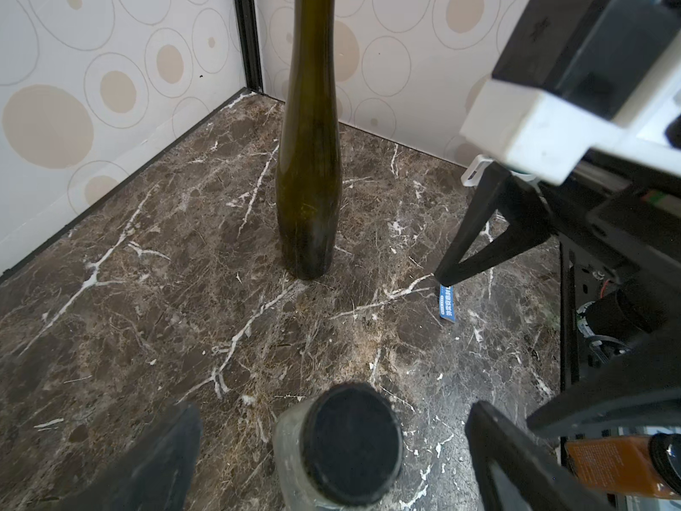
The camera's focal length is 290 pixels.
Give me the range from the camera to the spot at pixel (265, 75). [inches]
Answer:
About 27.8 inches.
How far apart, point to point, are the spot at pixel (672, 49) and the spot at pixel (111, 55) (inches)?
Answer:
About 23.7 inches.
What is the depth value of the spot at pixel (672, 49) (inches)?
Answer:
About 3.1 inches.
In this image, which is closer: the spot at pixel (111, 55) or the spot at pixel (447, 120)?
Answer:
The spot at pixel (111, 55).
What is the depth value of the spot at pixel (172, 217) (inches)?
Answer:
About 17.6 inches.
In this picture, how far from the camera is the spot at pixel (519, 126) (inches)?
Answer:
About 3.4 inches.
